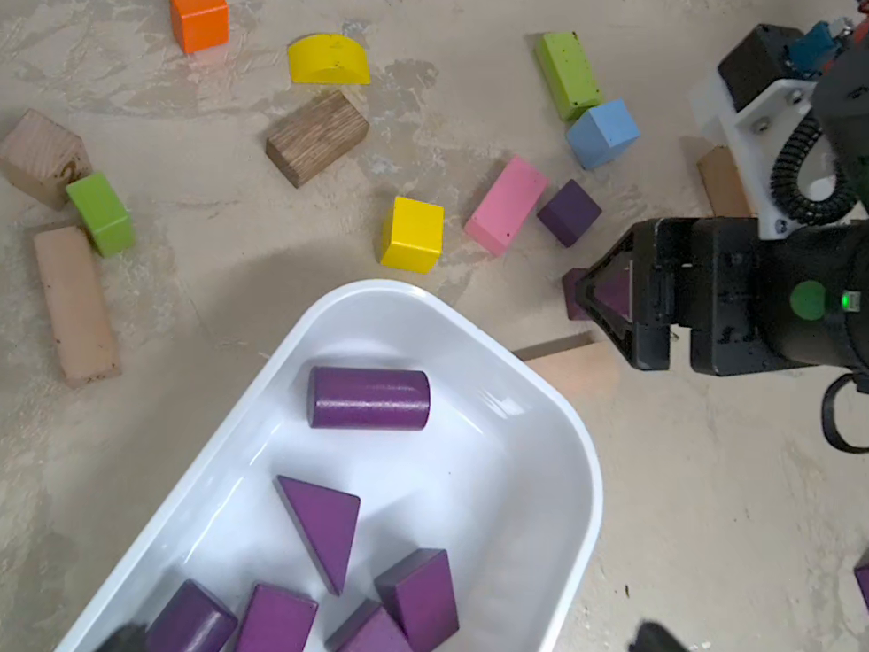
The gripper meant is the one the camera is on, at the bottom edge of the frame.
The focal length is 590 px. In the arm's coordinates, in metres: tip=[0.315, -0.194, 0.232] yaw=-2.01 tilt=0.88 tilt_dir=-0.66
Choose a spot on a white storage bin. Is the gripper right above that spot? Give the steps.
White storage bin: at (575, 459)
Where the gripper would land: (287, 596)
Offset right in the image: about 0.129 m
Offset up in the image: about 0.056 m
Image right, in the arm's axes = (cos(yaw), sin(yaw)) = (cos(-2.01), sin(-2.01)) = (-0.425, -0.905)
Image up, in the arm's axes = (-sin(yaw), cos(yaw)) = (0.905, -0.425)
Move = offset right * image right + offset up * image up = 0.129 * (-0.425, -0.905) + 0.056 * (0.905, -0.425) = (-0.004, -0.141) m
New position = tip + move = (0.315, -0.194) + (-0.004, -0.141) = (0.311, -0.335) m
Length of the move = sqrt((-0.004)^2 + (-0.141)^2) = 0.141 m
Lined up (within 0.02 m)? 0.141 >= 0.02, so no
